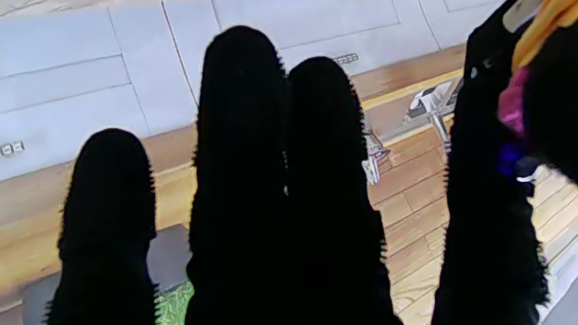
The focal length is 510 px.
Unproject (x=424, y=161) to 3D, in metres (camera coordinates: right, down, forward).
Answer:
(0.163, -0.003, 0.594)

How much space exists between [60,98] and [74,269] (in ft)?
1.134

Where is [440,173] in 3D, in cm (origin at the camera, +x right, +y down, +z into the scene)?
(18.5, 1.2, 60.2)

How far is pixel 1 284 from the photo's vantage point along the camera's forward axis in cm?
39.3

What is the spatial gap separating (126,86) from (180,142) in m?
0.068

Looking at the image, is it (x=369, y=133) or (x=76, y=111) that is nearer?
(x=76, y=111)

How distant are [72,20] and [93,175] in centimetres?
36.2

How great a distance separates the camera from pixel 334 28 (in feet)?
1.873

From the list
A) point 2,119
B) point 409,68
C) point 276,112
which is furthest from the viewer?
point 409,68

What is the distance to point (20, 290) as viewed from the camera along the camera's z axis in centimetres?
39.9

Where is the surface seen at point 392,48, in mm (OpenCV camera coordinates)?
(132, -144, 615)

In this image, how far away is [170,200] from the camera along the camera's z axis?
457 mm

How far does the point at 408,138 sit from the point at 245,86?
51.4 cm

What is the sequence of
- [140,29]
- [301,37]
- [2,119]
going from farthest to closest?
[301,37]
[140,29]
[2,119]

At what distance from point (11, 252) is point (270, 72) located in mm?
367

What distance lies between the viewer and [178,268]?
451 mm

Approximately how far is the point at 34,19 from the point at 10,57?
1.41 inches

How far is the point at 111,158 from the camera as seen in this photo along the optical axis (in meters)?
0.116

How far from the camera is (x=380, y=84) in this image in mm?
590

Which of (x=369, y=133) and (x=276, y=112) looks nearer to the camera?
(x=276, y=112)

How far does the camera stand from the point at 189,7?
0.483 m

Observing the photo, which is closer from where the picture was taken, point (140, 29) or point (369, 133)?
point (140, 29)

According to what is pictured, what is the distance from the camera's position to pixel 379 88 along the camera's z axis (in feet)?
1.927
